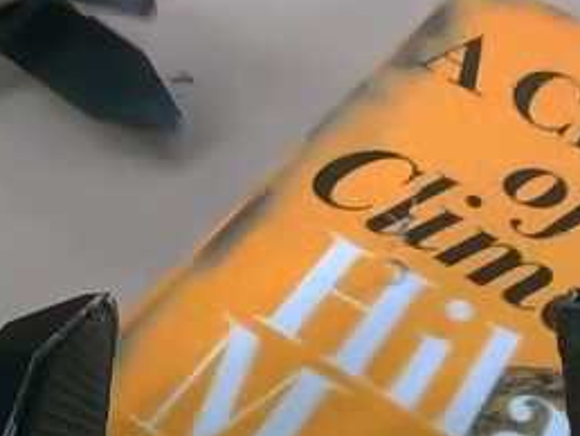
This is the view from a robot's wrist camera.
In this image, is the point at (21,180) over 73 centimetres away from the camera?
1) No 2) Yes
1)
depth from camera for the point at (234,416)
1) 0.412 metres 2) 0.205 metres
2)
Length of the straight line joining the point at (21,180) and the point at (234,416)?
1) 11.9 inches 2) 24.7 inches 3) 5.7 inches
3)
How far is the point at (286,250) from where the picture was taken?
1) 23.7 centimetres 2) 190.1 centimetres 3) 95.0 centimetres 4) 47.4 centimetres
1)
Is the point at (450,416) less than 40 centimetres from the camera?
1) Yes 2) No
1)
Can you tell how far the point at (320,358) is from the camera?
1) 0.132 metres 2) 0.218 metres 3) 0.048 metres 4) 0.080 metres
2)
